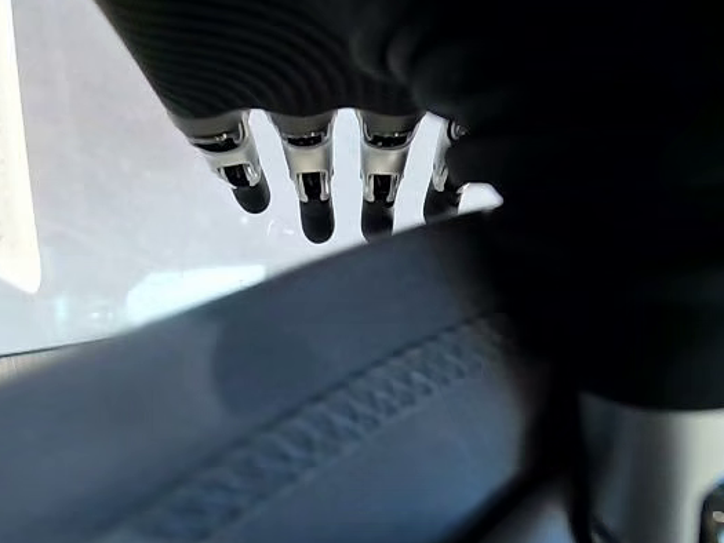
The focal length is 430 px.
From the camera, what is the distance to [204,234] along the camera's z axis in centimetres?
57.7

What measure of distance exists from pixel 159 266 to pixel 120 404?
1.766 feet

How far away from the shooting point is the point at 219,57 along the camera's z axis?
82 mm

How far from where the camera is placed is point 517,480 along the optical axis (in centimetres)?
8.4

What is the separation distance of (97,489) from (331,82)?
0.270 feet

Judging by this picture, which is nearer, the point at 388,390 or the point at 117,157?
the point at 388,390

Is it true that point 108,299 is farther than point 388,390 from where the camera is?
Yes

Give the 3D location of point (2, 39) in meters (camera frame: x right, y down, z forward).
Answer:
(-0.259, -0.167, 0.316)

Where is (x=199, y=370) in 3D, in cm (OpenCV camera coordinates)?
(-2.8, 1.7, 7.2)

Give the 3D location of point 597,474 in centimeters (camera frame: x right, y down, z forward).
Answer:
(4.4, 3.8, 8.0)

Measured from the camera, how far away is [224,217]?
584mm

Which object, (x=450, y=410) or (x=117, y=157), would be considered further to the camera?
(x=117, y=157)

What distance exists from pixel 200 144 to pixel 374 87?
56 millimetres

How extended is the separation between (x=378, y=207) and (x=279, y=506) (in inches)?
4.93

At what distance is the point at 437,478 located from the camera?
0.277ft

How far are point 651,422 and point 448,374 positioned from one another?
0.111ft

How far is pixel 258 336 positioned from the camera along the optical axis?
0.076 m

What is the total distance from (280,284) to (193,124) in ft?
0.174

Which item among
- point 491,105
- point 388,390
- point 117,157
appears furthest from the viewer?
point 117,157

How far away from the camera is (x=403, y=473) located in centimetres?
8.4

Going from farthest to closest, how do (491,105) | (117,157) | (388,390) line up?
(117,157) > (388,390) > (491,105)

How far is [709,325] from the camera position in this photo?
0.062 m

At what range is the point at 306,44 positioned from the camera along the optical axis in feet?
0.252
